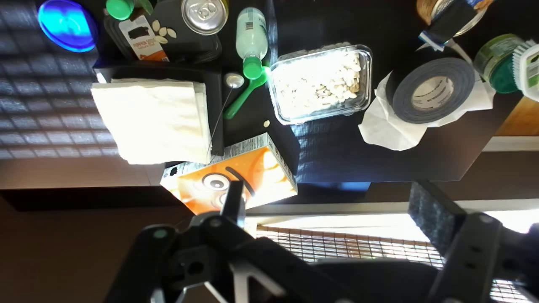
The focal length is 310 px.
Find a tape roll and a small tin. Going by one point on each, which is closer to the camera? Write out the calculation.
Tape roll: at (431, 82), depth ≈ 60.2 cm
Small tin: at (204, 13), depth ≈ 38.5 cm
Compare the depths: 38.5 < 60.2
Closer to the camera: small tin
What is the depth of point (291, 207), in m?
1.51
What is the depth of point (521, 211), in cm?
145.3
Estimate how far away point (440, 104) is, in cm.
62.8
